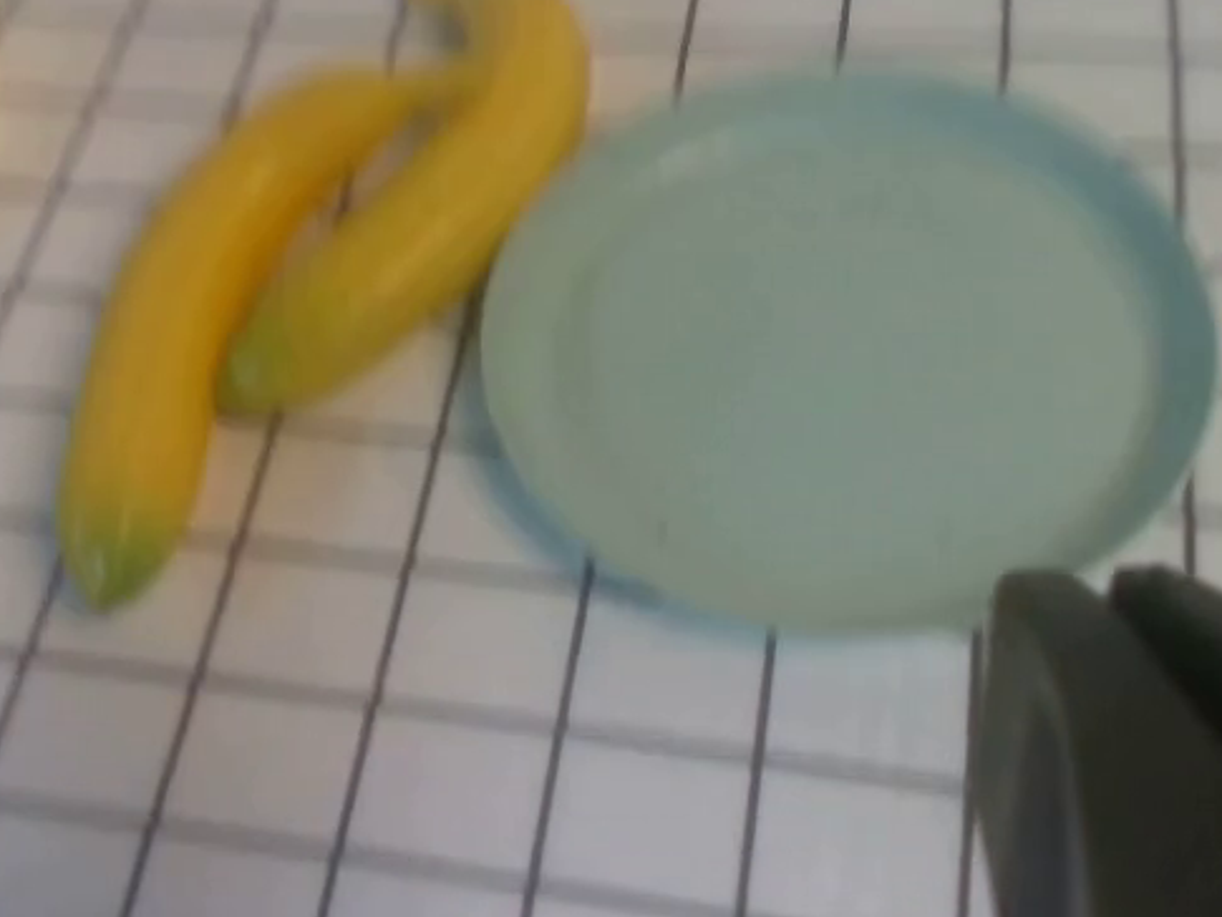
Across, is the pale blue-green plate bigger than 9.4cm?
Options: Yes | No
Yes
I want to know how far the pale blue-green plate at (850, 348) is from the banana at (414, 248).
Options: 7cm | 12cm
12cm
